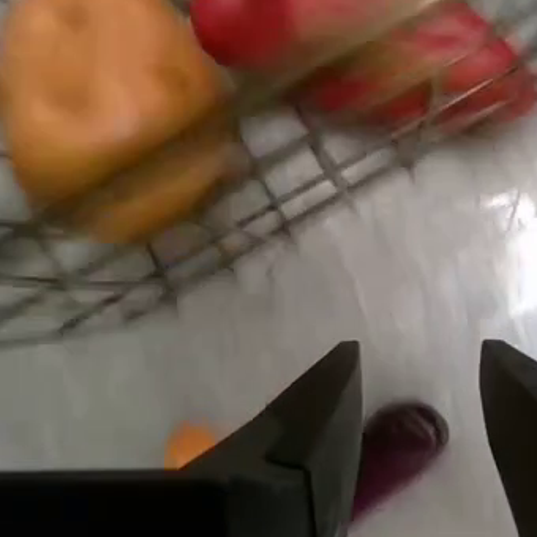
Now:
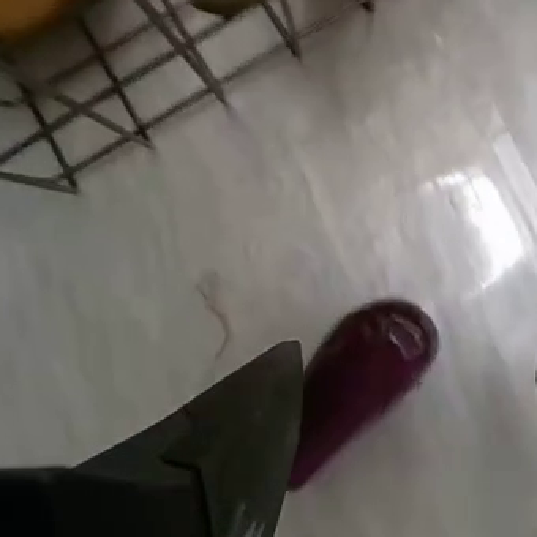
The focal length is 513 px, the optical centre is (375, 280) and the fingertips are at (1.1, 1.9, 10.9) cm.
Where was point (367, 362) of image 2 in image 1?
[393, 451]
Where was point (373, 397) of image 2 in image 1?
[397, 476]
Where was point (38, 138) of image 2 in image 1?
[153, 277]
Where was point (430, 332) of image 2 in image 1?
[442, 428]
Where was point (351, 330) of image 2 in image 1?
[379, 430]
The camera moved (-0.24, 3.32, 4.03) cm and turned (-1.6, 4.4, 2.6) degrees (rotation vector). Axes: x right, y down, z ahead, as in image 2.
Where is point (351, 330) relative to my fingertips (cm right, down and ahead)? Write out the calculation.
In image 1: (379, 430)
Lens distortion: small
Without the rotation = (379, 430) rotated by (1.6, -4.4, -2.6) degrees = (346, 415)
Shift in y = 415 − 330 = 85 px
Pixels from centre = 415 − 280 = 135 px
Depth = (focal length × move down − pixels from centre × move ahead) / shift = (513 × 3.32 − 135 × 4.03) / 85 = (1703.16 − 544.05) / 85 = 1159.11 / 85 = 13.6 cm
Right of the camera = (x − centre x) × depth / focal length = (351 − 375) × 13.6 / 513 = -0.6 cm
Down from the camera = (y − centre y) × depth / focal length = (330 − 280) × 13.6 / 513 = 1.3 cm
From the fingertips = (right, down, depth) − fingertips = (-0.6, 1.3, 13.6) − (1.1, 1.9, 10.9) = (-1.7, -0.6, 2.7) cm
Would closing now pinch that exact spot? no
